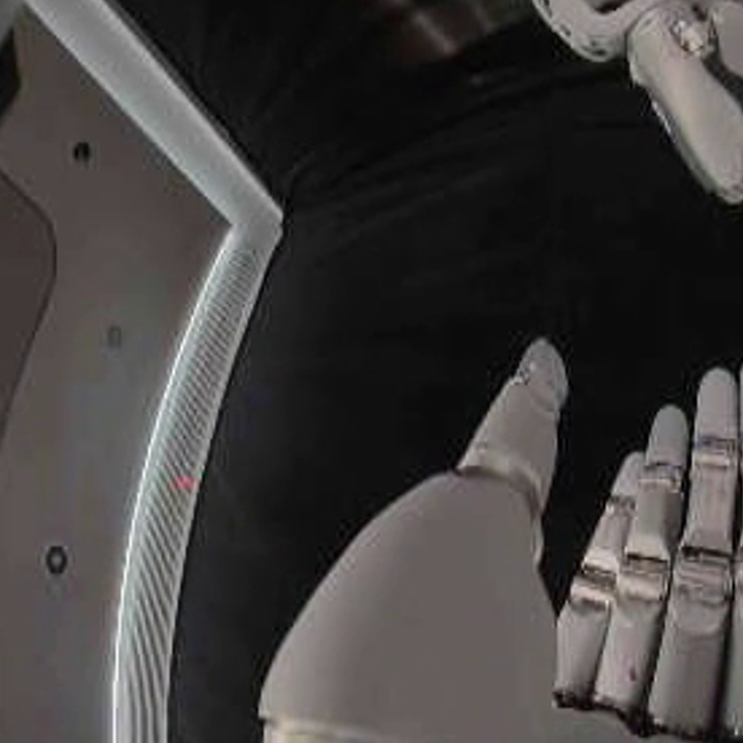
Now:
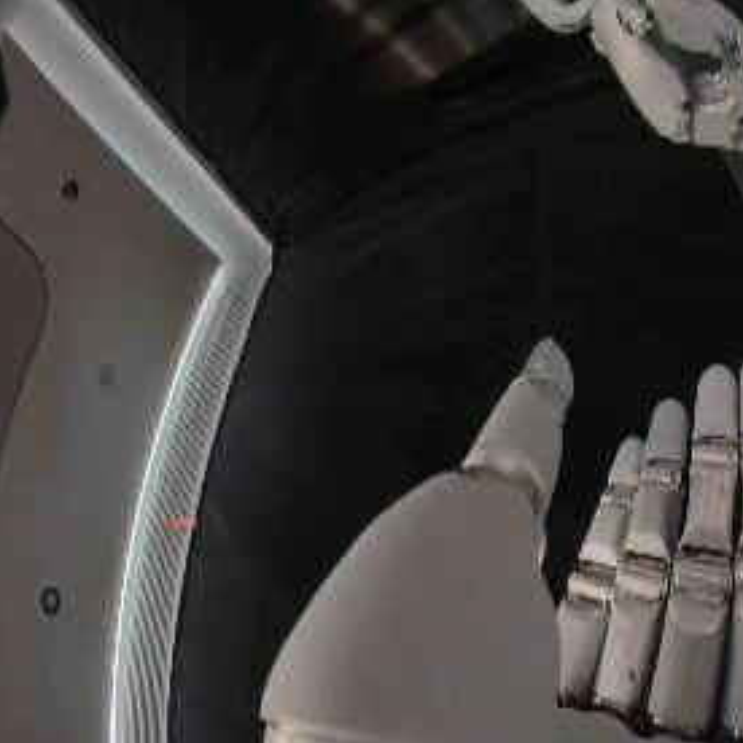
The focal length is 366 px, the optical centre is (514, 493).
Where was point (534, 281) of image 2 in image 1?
[545, 267]
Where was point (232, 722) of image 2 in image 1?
[234, 686]
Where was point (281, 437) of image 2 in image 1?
[289, 404]
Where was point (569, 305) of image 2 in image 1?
[579, 294]
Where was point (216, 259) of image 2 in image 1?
[226, 223]
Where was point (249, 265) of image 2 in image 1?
[259, 229]
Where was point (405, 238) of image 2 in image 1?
[418, 212]
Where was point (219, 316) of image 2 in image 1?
[228, 280]
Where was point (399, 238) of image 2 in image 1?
[412, 212]
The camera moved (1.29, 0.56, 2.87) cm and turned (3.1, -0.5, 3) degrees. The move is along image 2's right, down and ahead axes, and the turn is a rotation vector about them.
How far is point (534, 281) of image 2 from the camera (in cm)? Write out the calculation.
Same point in image 1: (545, 267)
Lens distortion: too large to triangulate
Depth by eye: about 77.4 cm
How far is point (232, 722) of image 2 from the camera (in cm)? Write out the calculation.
Same point in image 1: (234, 686)
Lens distortion: too large to triangulate
Depth by eye: about 64.9 cm
